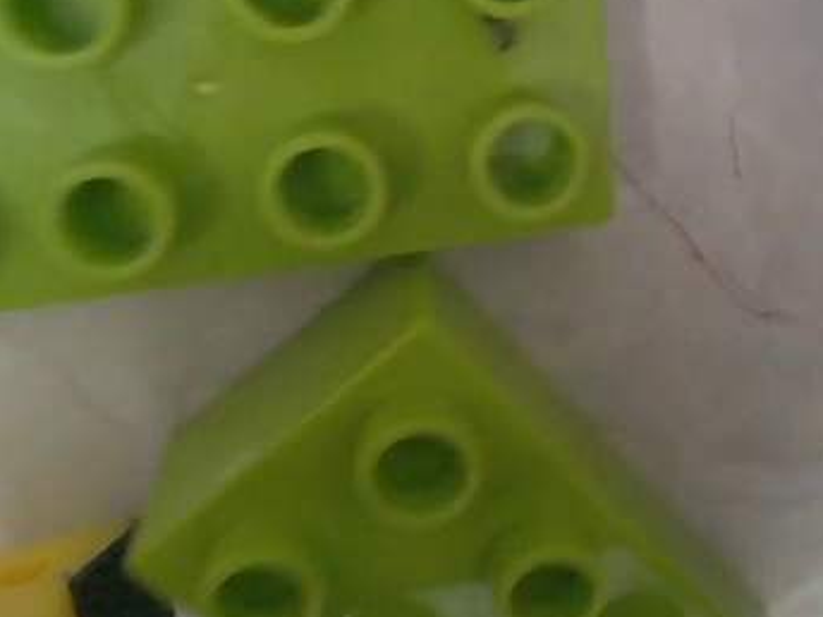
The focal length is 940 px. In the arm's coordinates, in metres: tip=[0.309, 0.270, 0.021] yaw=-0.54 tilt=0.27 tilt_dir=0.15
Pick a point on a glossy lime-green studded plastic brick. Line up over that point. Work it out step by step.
Glossy lime-green studded plastic brick: pixel (460, 596)
Where the gripper would land: (535, 570)
Error right in the picture ≈ -0.008 m
Error up in the picture ≈ 0.008 m (measured in the arm's xy plane; from this camera angle, the point appears below the landing spot)
Picture right, in the arm's axes = (cos(yaw), sin(yaw)) = (cos(-0.54), sin(-0.54)) = (0.858, -0.514)
Picture up, in the arm's axes = (-sin(yaw), cos(yaw)) = (0.514, 0.858)
Move = error right × picture right + error up × picture up = -0.008 × (0.858, -0.514) + 0.008 × (0.514, 0.858) = (-0.003, 0.011) m
Target = tip + move = (0.309, 0.270) + (-0.003, 0.011) = (0.306, 0.281) m
Length of the move = √((-0.003)² + 0.011²) = 0.011 m
Lined up to begin with (within 0.02 m)? 0.011 < 0.02, so yes
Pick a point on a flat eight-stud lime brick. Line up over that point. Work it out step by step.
Flat eight-stud lime brick: pixel (197, 82)
Where the gripper would land: (535, 570)
Error right in the picture ≈ -0.025 m
Error up in the picture ≈ 0.050 m
Picture right, in the arm's axes = (cos(yaw), sin(yaw)) = (cos(-0.54), sin(-0.54)) = (0.858, -0.514)
Picture up, in the arm's axes = (-sin(yaw), cos(yaw)) = (0.514, 0.858)
Move = error right × picture right + error up × picture up = -0.025 × (0.858, -0.514) + 0.050 × (0.514, 0.858) = (0.004, 0.056) m
Target = tip + move = (0.309, 0.270) + (0.004, 0.056) = (0.313, 0.326) m
Length of the move = √(0.004² + 0.056²) = 0.056 m
Lined up to begin with (within 0.02 m)? 0.056 ≥ 0.02, so no
